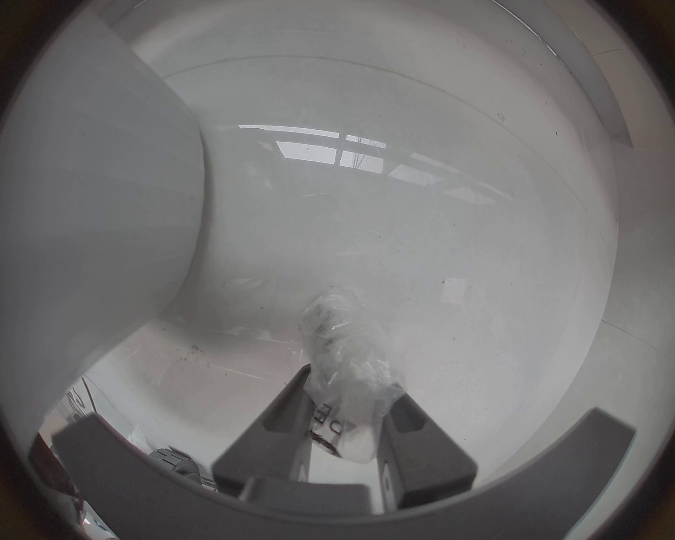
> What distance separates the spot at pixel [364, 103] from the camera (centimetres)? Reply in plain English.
9.3 cm.
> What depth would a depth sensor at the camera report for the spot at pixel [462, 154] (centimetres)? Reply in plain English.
Close to 10.5 cm.
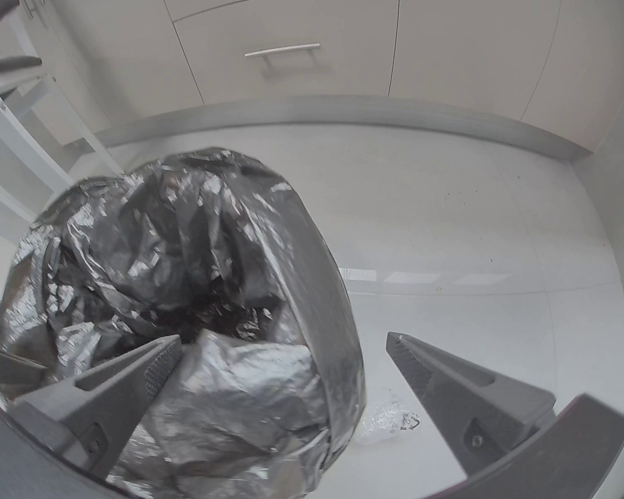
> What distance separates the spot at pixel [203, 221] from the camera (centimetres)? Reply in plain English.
12.1 cm.
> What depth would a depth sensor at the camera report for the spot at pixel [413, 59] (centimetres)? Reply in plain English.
Close to 33.2 cm.
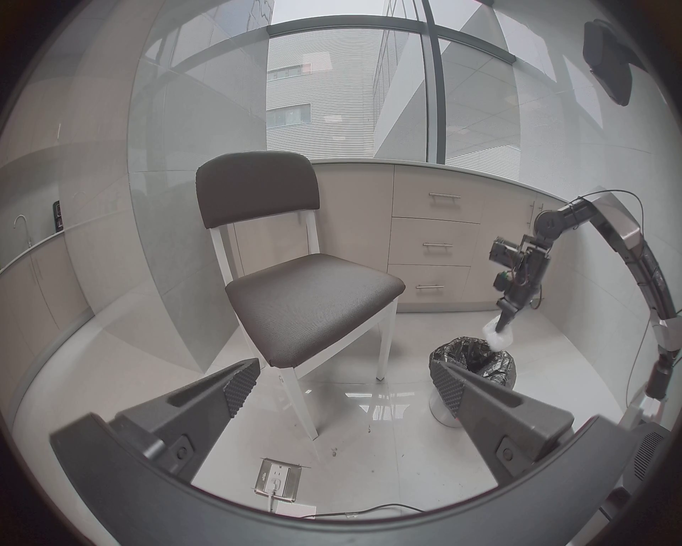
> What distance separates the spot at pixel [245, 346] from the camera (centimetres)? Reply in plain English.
81.9 cm.
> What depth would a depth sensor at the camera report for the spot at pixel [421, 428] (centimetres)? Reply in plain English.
Close to 46.4 cm.
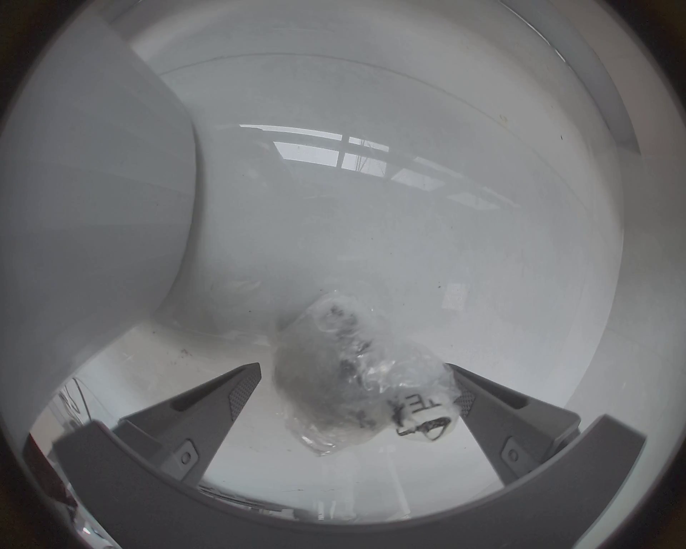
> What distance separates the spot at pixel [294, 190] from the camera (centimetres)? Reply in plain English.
10.0 cm.
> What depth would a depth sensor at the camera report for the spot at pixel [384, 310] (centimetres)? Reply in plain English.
Close to 12.0 cm.
